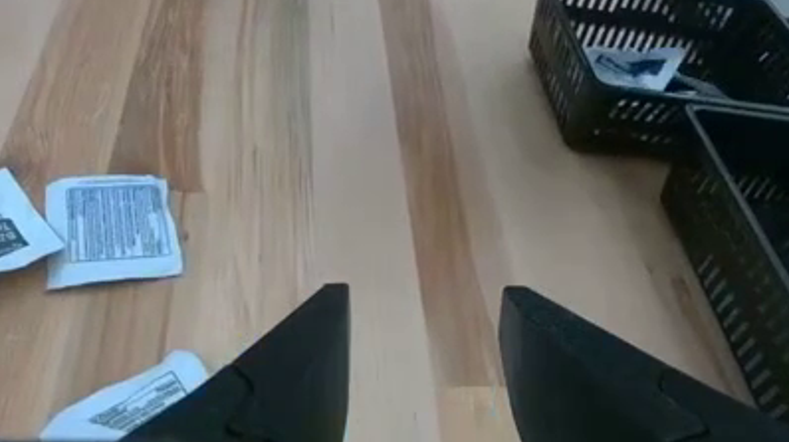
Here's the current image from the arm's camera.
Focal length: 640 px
Question: Camera-to-basket @ (750, 58) range (cm)?
Answer: 39.4 centimeters

Question: Before I do anything, I need to know how wide the thin white packet @ (112, 221) is. Measure in cm.
Answer: 4.2 centimeters

Question: Find the depth of the thin white packet @ (112, 221). Measure in cm.
Answer: 25.2 centimeters

